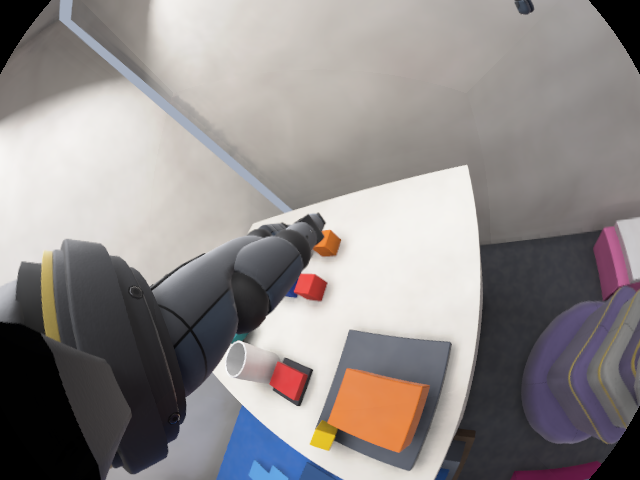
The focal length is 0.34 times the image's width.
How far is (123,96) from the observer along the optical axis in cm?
52.9

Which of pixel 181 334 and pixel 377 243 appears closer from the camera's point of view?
pixel 181 334

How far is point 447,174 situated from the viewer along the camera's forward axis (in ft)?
1.31

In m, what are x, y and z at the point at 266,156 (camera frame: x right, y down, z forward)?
(-0.254, -0.396, 0.957)

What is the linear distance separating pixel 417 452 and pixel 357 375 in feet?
0.48

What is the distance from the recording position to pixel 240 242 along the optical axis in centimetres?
9.1

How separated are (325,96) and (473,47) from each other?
496 millimetres

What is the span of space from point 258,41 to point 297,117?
329 millimetres

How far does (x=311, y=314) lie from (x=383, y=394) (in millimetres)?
267

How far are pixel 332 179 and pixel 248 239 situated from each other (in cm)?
91.7

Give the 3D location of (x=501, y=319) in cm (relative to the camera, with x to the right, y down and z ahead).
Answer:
(84.1, 36.8, 71.0)

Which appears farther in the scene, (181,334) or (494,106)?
(494,106)

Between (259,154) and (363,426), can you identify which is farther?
(259,154)

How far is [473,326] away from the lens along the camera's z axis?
23.0 cm

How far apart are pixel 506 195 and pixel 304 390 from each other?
97.6cm

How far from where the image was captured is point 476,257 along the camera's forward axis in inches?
10.93

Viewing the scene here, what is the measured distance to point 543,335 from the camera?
0.45 meters

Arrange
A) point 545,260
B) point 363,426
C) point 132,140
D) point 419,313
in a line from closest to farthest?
point 363,426
point 419,313
point 132,140
point 545,260

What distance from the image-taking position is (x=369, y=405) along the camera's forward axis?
0.19 metres

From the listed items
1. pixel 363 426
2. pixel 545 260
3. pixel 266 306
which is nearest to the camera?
pixel 266 306

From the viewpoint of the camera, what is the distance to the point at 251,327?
0.222 ft

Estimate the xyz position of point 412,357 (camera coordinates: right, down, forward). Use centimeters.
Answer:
(12.7, 16.1, 24.9)

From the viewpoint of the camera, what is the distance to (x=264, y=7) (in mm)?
356
